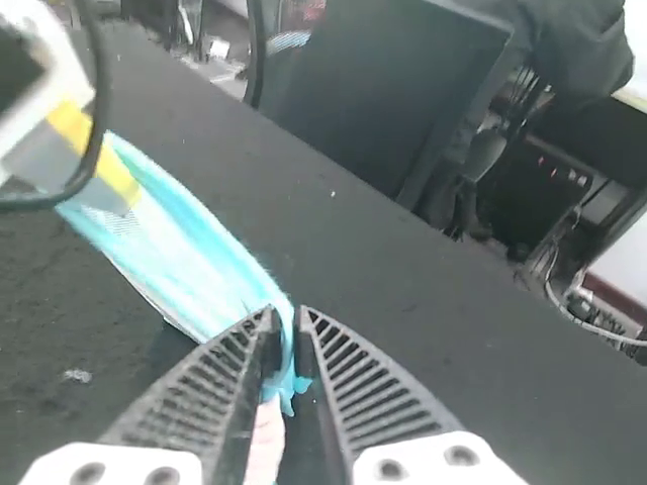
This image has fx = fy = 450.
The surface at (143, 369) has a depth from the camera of 302 mm.
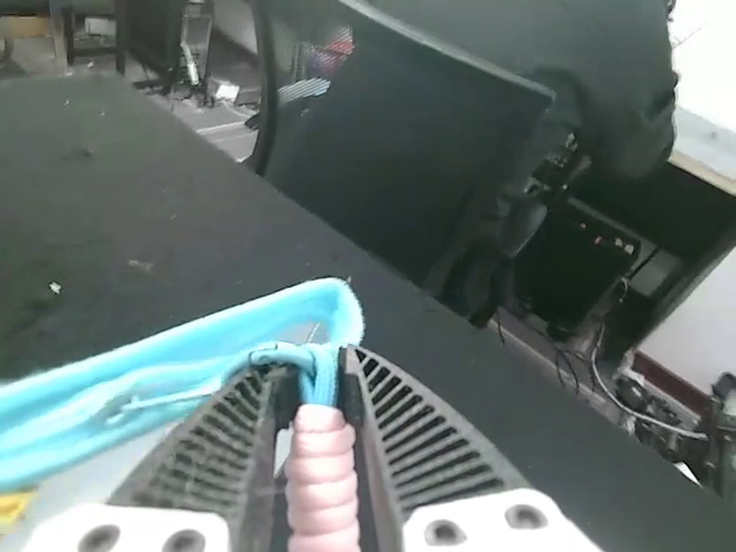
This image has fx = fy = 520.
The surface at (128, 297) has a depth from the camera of 394 mm.
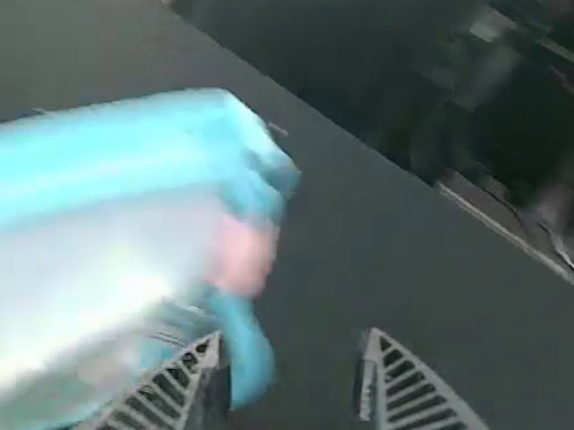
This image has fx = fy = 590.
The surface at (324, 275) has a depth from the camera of 399 mm.
